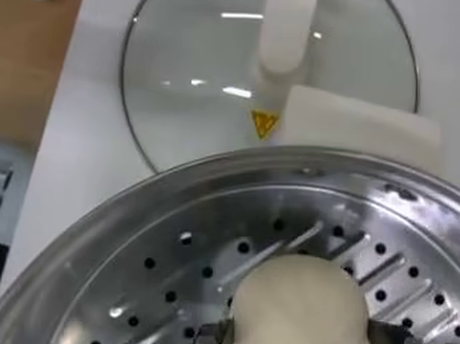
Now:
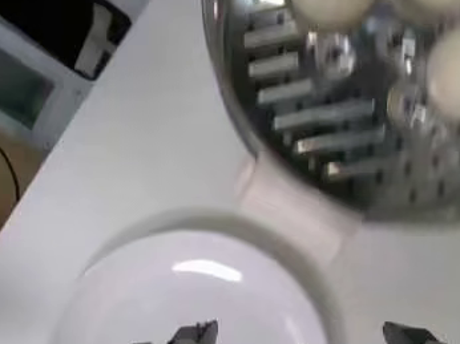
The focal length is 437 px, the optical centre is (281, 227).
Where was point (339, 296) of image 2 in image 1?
out of view
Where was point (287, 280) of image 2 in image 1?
out of view
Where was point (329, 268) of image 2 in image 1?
out of view
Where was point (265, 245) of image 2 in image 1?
out of view
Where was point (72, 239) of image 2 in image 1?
out of view
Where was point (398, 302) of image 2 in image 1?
out of view
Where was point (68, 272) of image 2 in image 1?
out of view
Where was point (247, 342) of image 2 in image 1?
out of view
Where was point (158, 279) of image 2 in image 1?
out of view
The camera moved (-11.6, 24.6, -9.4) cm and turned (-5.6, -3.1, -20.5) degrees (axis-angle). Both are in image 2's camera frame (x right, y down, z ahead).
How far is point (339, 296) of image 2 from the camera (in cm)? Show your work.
In image 1: out of view, so can't triangulate
Estimated depth ≈ 50.8 cm
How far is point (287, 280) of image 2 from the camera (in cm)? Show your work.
In image 1: out of view, so can't triangulate
Estimated depth ≈ 47.8 cm
